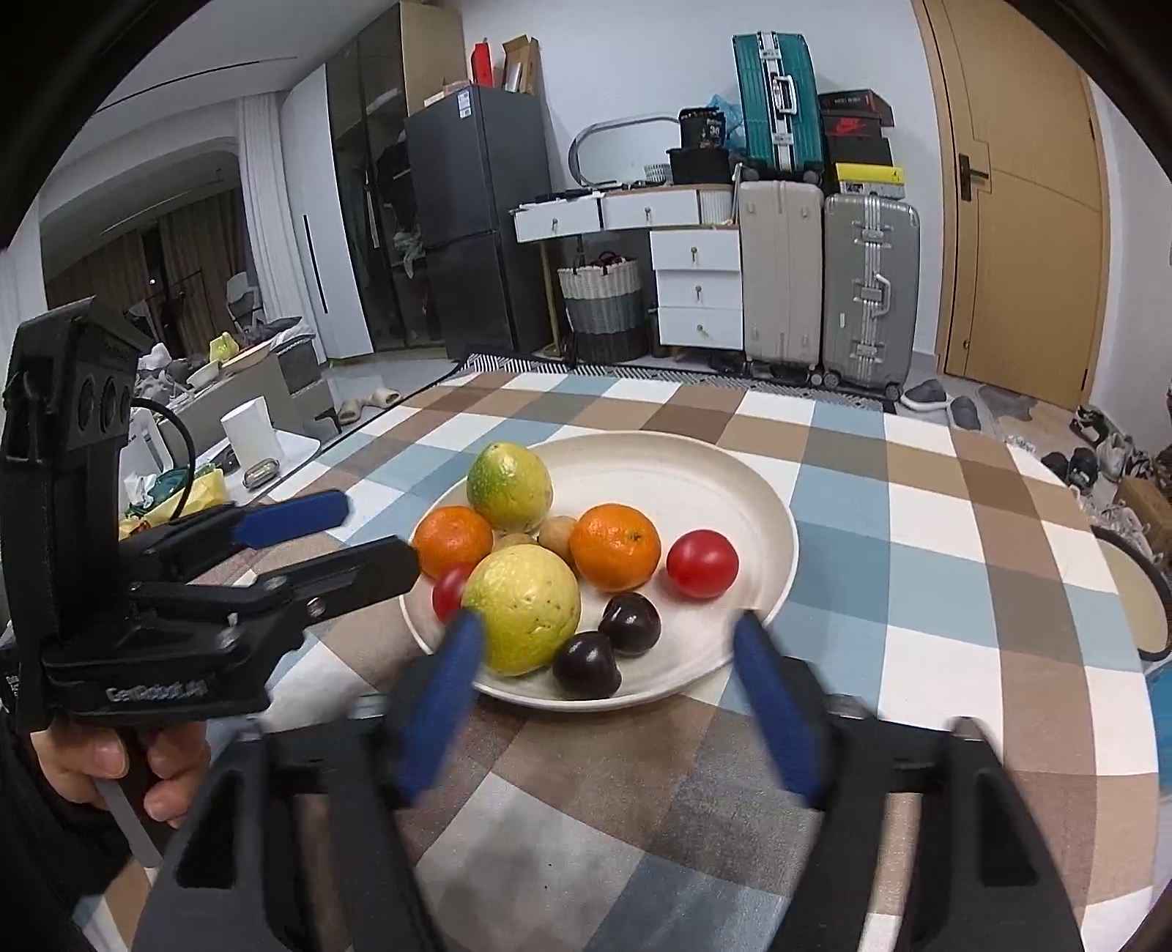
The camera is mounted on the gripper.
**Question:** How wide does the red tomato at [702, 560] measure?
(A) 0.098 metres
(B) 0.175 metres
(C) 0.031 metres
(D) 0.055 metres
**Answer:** (C)

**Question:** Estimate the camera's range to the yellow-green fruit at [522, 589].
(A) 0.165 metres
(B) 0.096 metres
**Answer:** (A)

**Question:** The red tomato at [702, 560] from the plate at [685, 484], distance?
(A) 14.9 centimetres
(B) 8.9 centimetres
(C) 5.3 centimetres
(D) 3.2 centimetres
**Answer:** (B)

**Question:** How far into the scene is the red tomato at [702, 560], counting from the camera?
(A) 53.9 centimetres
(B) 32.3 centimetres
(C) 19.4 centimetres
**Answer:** (C)

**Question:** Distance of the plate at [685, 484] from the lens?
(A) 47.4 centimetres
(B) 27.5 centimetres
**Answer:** (B)

